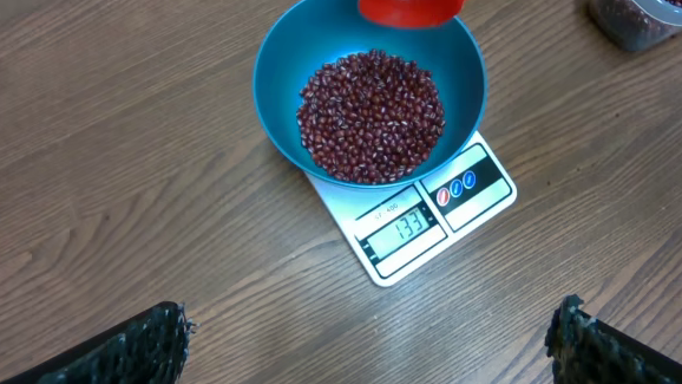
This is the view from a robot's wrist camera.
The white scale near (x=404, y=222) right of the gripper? Yes
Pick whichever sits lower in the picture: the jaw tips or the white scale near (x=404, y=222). The jaw tips
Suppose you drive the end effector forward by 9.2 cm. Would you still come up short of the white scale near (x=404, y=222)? Yes
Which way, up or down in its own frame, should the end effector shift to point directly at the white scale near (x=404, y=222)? down
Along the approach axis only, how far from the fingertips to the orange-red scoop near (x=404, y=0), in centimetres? 20.1
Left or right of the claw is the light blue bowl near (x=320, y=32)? left
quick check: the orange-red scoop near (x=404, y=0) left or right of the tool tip right
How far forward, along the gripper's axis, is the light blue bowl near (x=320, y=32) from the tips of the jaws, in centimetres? 27.6
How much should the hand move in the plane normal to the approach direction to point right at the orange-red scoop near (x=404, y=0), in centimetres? 2.0 right / 7.3 up
